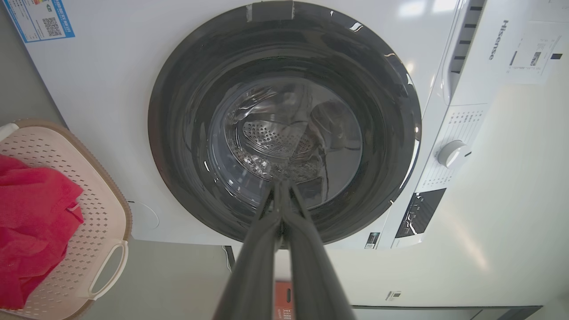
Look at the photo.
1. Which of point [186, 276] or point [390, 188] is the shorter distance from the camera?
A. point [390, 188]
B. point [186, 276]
A
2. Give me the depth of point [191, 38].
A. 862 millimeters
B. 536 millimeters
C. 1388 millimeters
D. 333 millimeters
D
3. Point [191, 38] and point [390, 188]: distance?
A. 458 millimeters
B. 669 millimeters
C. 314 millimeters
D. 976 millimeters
A
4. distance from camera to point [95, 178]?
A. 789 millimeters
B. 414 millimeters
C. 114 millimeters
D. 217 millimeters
B
